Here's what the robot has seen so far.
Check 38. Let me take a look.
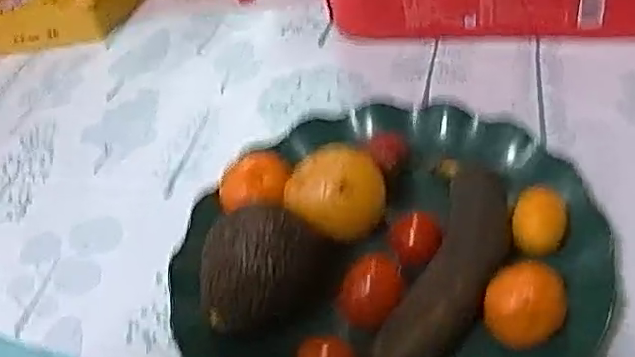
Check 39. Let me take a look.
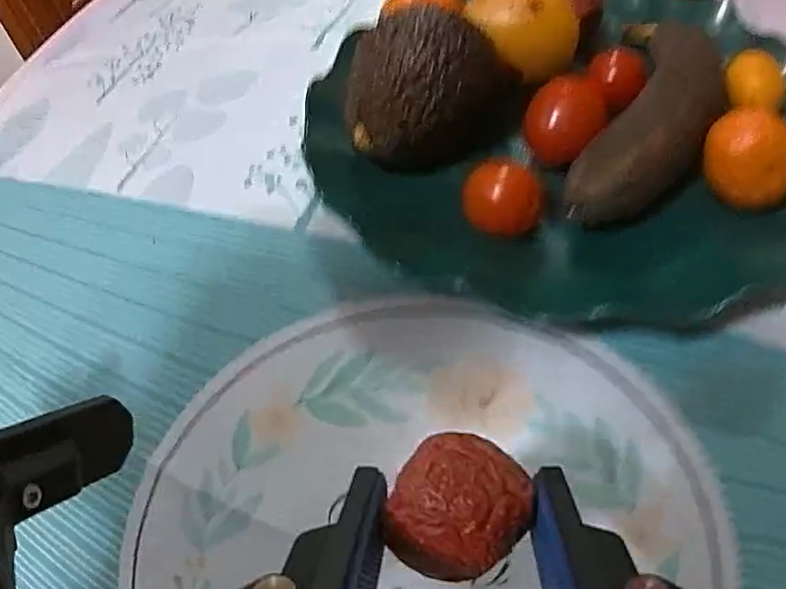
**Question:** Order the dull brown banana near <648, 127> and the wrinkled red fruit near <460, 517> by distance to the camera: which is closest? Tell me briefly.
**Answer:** The wrinkled red fruit sits closer.

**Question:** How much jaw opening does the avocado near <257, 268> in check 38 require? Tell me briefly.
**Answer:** 0.061 meters, roughly.

